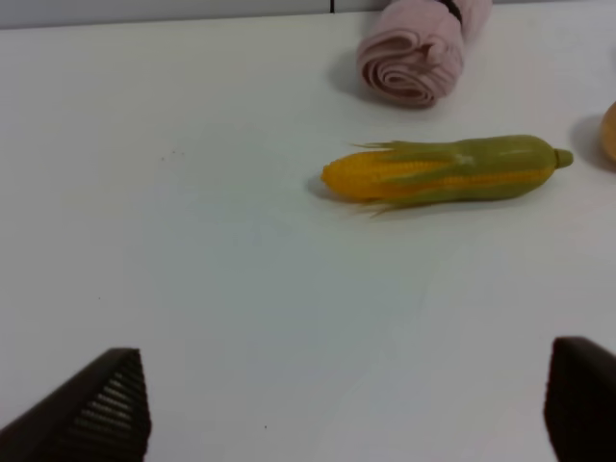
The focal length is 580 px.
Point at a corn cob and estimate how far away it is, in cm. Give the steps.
Position in the image: (402, 173)
Edges: (321, 178), (567, 165)
Size in pixels = √((567 - 321)² + (178 - 165)²) = 246 px
Actual size ≈ 19.4 cm
Depth = focal length · actual size / size in pixels = 580 · 19.4 / 246 = 45.7 cm
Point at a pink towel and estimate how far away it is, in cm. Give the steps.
Position in the image: (411, 55)
Edges: (379, 20), (463, 61)
Size in pixels = √((463 - 379)² + (61 - 20)²) = 93 px
Actual size ≈ 7.9 cm
Depth = focal length · actual size / size in pixels = 580 · 7.9 / 93 = 49.3 cm
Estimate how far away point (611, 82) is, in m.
0.557
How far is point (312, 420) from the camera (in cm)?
34.3
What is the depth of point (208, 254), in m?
0.426
